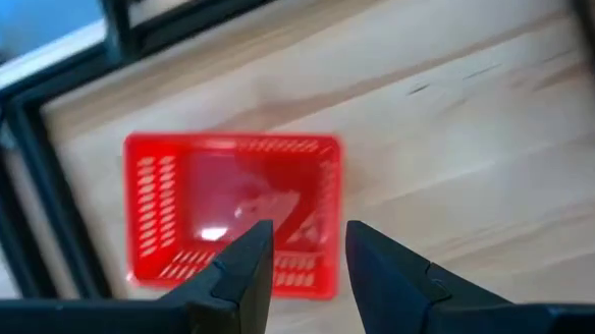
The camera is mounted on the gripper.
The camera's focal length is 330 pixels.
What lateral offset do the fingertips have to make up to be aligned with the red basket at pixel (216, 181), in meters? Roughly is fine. Roughly 0.07 m left for the red basket at pixel (216, 181).
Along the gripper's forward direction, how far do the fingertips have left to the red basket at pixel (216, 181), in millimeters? Something like 175 mm.
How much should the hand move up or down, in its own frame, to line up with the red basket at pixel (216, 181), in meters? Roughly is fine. The up/down move of the end effector in its own frame that lines it up with the red basket at pixel (216, 181) is 0.05 m down.
